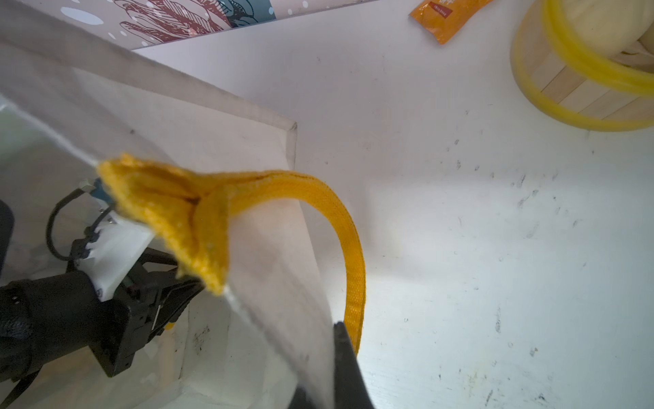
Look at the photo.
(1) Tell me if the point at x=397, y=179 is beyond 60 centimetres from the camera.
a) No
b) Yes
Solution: a
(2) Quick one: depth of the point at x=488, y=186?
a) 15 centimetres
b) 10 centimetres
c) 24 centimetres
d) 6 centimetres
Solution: c
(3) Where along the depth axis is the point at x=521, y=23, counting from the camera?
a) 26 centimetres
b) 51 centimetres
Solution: a
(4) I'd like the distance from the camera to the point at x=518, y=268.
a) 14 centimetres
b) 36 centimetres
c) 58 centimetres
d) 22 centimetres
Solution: d
